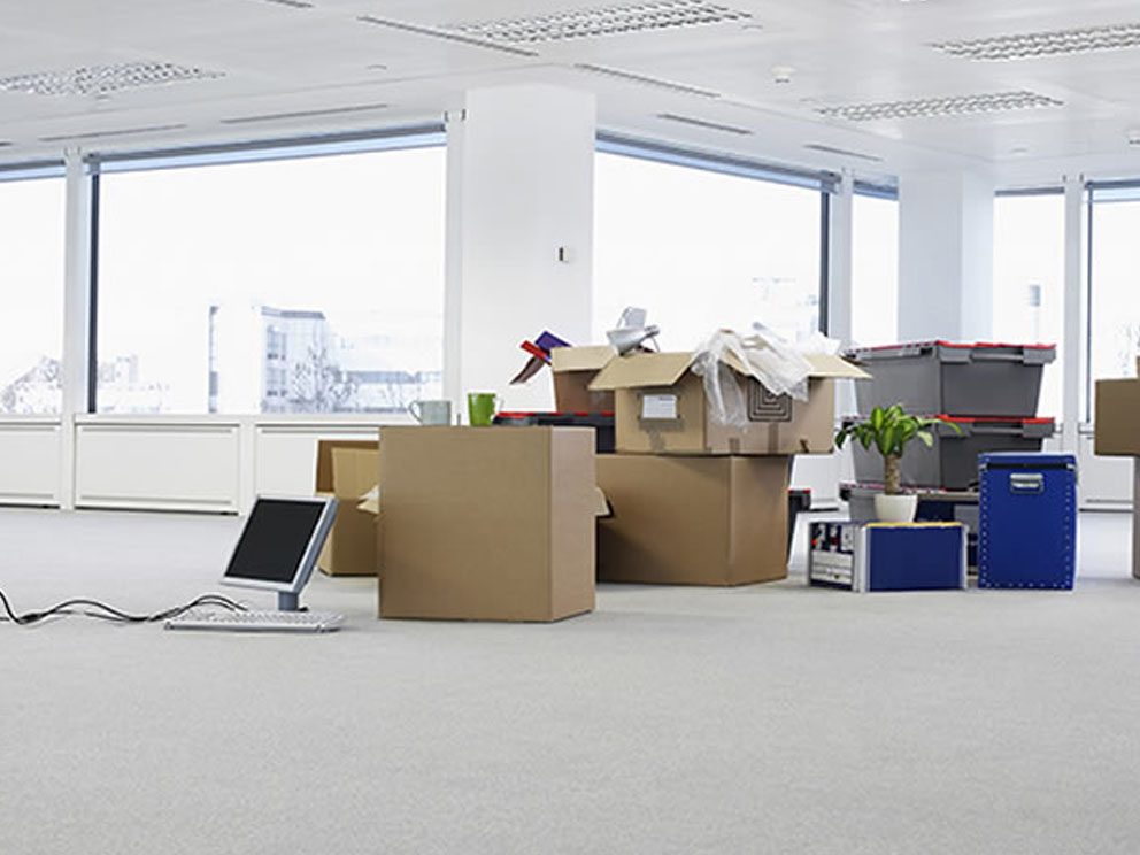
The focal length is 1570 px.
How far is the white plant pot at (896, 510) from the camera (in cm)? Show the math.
Edges: (874, 508), (917, 508)
True size ≈ 15.3 cm
Size in the image = 917 - 874 = 43 px
Distance = focal length * true size / size in the image = 1570 * 15.3 / 43 = 558.6 cm
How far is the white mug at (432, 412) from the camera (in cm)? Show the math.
Edges: (407, 409), (451, 409)
True size ≈ 12.7 cm
Size in the image = 451 - 407 = 44 px
Distance = focal length * true size / size in the image = 1570 * 12.7 / 44 = 453.2 cm
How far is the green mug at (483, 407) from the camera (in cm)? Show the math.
Edges: (481, 391), (481, 426)
True size ≈ 10.0 cm
Size in the image = 426 - 391 = 35 px
Distance = focal length * true size / size in the image = 1570 * 10.0 / 35 = 448.6 cm
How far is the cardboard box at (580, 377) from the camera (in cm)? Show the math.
Edges: (582, 345), (582, 413)
True size ≈ 25.6 cm
Size in the image = 413 - 345 = 68 px
Distance = focal length * true size / size in the image = 1570 * 25.6 / 68 = 591.1 cm
